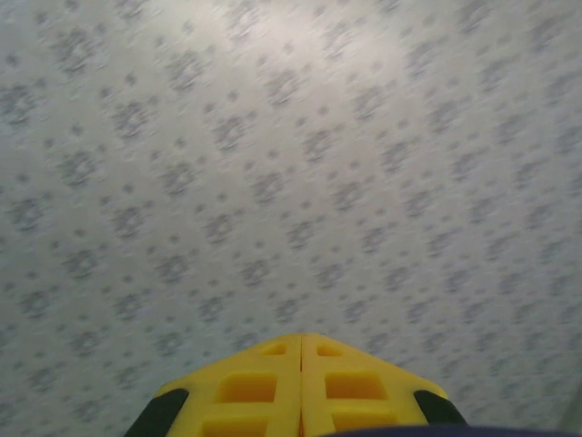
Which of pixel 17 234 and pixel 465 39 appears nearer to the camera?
pixel 17 234

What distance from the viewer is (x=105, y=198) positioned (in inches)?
17.47

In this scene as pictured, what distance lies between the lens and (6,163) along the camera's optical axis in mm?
407

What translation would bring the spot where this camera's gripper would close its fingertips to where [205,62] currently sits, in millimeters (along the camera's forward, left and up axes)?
(320, 106, 217)

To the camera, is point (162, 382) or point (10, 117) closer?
point (10, 117)

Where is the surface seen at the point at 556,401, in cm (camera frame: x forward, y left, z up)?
(80.6, -59.5, -41.7)

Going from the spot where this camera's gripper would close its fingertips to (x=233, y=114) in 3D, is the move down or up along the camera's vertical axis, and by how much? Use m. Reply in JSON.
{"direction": "up", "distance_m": 0.164}

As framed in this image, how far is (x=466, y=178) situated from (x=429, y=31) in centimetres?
21.9

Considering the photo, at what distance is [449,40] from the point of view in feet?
1.521

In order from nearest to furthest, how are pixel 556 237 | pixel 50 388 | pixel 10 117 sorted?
pixel 10 117, pixel 50 388, pixel 556 237

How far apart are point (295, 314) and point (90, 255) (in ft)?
1.002

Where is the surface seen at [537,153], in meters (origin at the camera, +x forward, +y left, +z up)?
(0.554, -0.380, 0.103)

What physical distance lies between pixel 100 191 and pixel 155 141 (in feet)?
0.307

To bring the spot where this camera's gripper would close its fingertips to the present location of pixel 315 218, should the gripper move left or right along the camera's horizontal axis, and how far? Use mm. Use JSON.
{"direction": "right", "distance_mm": 27}

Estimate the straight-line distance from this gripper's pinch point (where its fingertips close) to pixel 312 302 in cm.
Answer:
48.3

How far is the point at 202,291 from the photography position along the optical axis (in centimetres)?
51.8

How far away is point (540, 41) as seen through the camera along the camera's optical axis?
0.490m

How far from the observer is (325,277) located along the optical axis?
0.553m

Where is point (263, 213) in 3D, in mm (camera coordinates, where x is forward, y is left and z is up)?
(494, 44, 8)

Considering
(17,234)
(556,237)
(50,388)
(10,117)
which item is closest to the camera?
(10,117)

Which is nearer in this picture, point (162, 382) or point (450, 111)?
point (450, 111)

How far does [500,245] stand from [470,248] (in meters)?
0.058

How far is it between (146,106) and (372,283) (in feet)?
1.354

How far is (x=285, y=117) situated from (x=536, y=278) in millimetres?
550

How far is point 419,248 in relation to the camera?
572mm

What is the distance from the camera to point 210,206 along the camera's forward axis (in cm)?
47.5

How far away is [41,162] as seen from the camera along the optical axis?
0.414m
